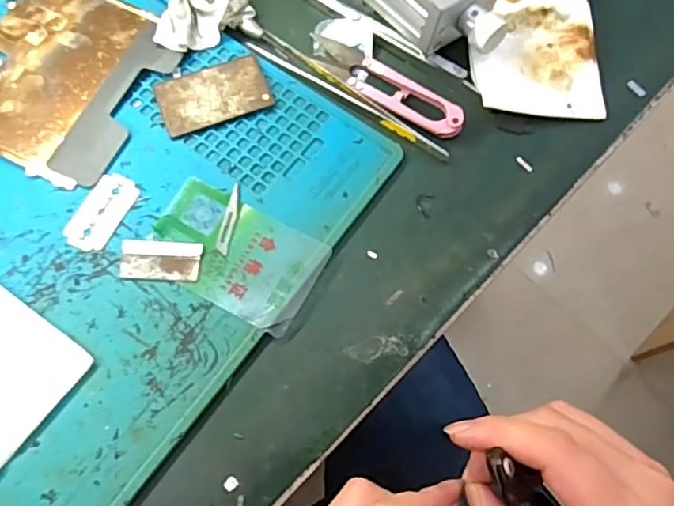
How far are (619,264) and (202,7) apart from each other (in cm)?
104.8

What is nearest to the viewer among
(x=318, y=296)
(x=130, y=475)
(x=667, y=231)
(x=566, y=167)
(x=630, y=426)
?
(x=130, y=475)

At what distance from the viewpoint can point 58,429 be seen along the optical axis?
0.841 ft

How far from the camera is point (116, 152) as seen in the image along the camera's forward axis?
0.306 meters

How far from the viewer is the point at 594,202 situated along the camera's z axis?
116.2cm

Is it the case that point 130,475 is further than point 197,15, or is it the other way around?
point 197,15

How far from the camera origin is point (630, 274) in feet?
3.746

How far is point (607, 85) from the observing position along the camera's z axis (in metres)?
0.332

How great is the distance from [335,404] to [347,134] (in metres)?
0.145

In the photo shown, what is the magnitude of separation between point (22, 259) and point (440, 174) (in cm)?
21.9

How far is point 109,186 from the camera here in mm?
300

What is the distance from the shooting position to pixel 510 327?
106.3cm

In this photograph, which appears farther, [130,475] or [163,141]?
[163,141]

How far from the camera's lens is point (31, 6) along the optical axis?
0.330 meters

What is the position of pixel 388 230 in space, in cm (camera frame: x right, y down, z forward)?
(2.7, -1.2, 29.9)

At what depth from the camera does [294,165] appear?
30.9 cm

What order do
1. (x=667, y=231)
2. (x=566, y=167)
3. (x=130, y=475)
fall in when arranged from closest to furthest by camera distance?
(x=130, y=475)
(x=566, y=167)
(x=667, y=231)

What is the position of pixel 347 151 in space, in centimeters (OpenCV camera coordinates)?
(0.6, -5.6, 31.2)

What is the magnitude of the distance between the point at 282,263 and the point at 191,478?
0.107m

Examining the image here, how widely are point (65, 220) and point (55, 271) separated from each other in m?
0.027

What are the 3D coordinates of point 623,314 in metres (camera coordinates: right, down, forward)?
(0.555, 0.119, 1.107)

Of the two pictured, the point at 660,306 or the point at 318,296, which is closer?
the point at 318,296

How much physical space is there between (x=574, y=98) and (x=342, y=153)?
0.450 ft
